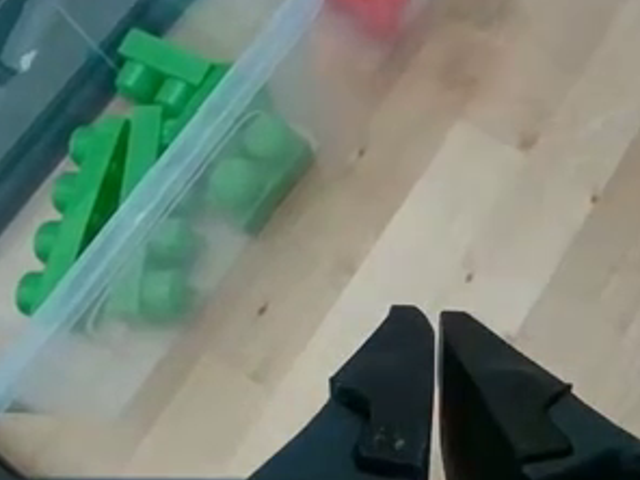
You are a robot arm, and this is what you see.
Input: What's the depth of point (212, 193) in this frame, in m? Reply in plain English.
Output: Point (212, 193) appears at a camera distance of 0.361 meters.
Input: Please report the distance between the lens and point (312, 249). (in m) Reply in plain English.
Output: Point (312, 249) sits 0.414 meters from the camera.
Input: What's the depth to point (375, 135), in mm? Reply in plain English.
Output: The camera is separated from point (375, 135) by 432 millimeters.
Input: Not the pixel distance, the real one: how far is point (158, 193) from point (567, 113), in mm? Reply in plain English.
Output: Measured in 3D, the distance from point (158, 193) to point (567, 113) is 257 millimeters.
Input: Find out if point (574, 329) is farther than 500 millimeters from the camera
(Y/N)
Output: N
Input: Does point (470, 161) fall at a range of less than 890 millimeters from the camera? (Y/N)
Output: Y
